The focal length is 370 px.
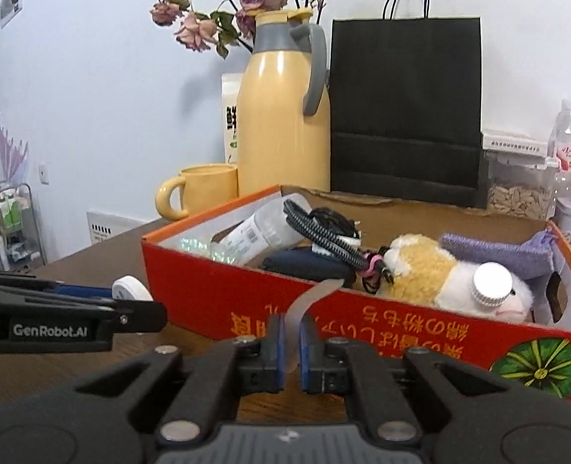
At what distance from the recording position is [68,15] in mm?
1021

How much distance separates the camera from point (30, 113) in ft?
4.297

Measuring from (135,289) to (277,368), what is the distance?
0.149 meters

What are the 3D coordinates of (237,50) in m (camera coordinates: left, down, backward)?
(0.109, -0.413, -0.761)

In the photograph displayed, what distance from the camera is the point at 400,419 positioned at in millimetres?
58

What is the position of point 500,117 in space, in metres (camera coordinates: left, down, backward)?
(-0.375, -0.202, -0.544)

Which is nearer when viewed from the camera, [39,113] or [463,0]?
[463,0]

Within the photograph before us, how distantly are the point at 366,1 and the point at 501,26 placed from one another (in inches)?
10.13

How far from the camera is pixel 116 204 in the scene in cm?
112.4

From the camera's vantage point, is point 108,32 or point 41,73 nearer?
point 108,32

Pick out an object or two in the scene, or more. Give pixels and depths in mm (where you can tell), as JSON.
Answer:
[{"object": "seed jar", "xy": [517, 187], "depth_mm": 455}, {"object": "plush toy", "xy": [429, 269], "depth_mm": 241}, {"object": "thin whitish strip", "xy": [308, 300]}]

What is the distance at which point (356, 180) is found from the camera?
59.6 cm

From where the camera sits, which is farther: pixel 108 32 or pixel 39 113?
pixel 39 113

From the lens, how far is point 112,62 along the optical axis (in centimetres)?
96.5

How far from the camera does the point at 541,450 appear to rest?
0.135 ft

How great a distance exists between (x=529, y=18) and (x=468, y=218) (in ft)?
1.436

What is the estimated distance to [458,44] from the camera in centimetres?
44.7

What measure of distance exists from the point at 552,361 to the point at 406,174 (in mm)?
435
